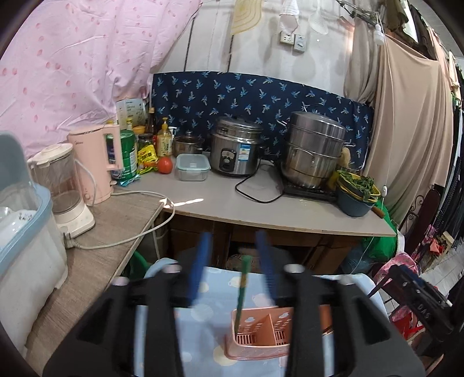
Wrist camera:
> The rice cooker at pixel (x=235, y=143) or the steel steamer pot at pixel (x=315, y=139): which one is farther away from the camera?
The rice cooker is further.
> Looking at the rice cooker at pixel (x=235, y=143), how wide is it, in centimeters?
I'd say 23.3 cm.
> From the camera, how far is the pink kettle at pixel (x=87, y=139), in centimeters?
The camera is 37.6 cm from the pink kettle at pixel (x=87, y=139).
